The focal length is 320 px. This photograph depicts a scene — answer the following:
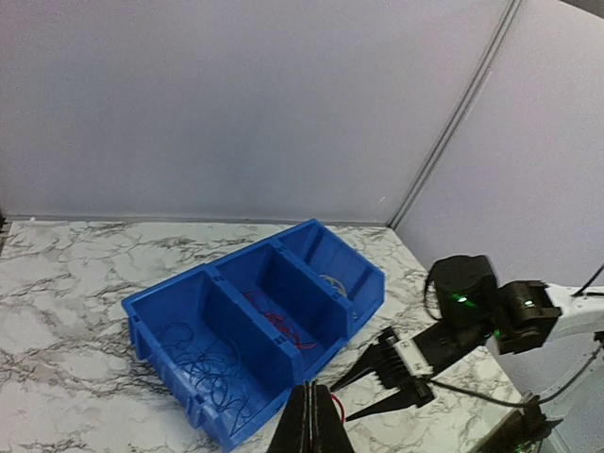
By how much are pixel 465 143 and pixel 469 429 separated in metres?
0.791

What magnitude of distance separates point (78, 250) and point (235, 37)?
518 millimetres

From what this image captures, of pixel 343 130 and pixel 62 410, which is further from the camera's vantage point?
pixel 343 130

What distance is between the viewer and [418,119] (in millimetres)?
844

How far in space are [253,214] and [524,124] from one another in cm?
79.9

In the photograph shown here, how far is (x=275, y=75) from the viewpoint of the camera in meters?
0.603

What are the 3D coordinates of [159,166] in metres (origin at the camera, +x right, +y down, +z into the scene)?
(-0.320, -0.143, 0.629)

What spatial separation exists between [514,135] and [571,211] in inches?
10.58

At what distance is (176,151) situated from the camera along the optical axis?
62.3 centimetres

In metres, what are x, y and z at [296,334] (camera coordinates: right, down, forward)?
(-0.021, 0.193, 0.584)

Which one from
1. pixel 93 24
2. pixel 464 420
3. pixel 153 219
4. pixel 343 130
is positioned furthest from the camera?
pixel 343 130

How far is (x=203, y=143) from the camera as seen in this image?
0.641 meters

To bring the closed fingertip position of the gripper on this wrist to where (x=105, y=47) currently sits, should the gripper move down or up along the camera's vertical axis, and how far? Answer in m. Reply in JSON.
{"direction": "up", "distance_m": 0.380}

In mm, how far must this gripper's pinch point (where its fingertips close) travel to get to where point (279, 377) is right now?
386

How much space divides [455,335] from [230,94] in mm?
579

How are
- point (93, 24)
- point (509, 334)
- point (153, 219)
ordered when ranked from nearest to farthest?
point (509, 334), point (93, 24), point (153, 219)

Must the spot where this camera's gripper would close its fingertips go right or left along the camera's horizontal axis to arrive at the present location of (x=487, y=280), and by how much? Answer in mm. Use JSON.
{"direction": "right", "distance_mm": 182}

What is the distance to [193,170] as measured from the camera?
673 mm

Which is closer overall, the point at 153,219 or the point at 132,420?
the point at 132,420

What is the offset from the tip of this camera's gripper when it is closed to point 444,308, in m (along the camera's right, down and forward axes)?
(0.145, 0.027, 0.219)

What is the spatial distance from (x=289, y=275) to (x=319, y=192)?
14.10 inches

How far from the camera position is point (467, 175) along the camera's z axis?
88.1 cm

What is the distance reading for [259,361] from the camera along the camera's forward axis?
1.507ft

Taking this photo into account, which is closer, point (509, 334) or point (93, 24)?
point (509, 334)

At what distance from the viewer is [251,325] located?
1.451 ft

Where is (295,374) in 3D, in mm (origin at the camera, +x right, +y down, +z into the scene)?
(-17, 200, 422)

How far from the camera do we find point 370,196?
0.986 m
